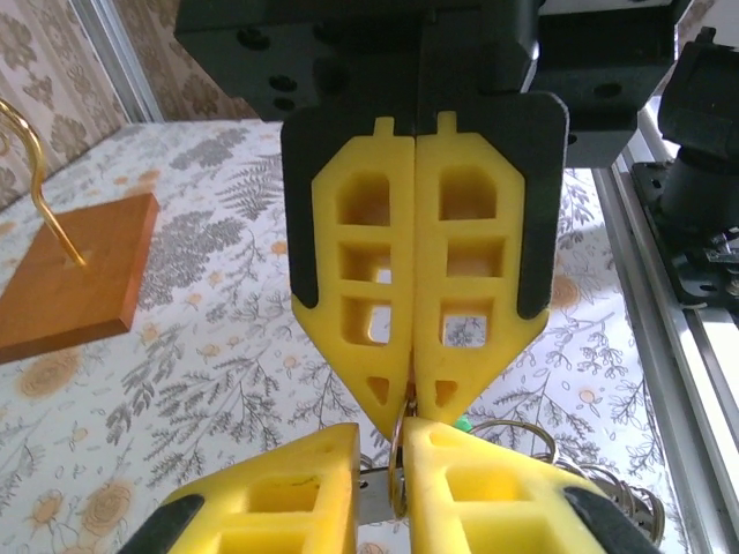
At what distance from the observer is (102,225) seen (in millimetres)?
478

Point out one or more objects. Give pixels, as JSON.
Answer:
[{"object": "keyring", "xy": [394, 479]}]

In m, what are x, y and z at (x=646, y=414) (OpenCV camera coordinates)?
(0.164, 0.082, 0.268)

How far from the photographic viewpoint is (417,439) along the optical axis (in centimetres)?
8.0

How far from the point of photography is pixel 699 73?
0.979 feet

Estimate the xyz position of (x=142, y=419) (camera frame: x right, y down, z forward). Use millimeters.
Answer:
(-159, 98, 307)

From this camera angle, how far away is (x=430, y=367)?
0.089m

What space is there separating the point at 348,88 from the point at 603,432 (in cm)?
25.8

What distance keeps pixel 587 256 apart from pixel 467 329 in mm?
131

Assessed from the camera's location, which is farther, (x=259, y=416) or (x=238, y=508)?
(x=259, y=416)

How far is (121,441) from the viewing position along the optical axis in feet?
0.974

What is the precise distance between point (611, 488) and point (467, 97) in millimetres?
240

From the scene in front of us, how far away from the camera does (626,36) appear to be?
0.093 meters

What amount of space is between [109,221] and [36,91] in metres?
0.302

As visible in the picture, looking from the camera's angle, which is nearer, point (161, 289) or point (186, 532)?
point (186, 532)

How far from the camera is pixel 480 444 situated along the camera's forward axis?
7.8 centimetres

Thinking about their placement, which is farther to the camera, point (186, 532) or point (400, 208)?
point (400, 208)

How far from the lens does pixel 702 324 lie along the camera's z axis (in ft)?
1.023
